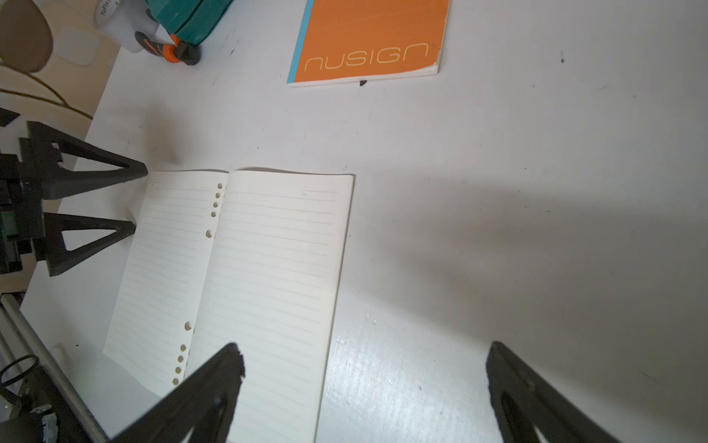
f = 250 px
How far should the end effector advance along its axis to be level with the open notebook at x=249, y=268?
12.2 cm.
The open notebook at x=249, y=268, left of the hand or right of it?
Left.
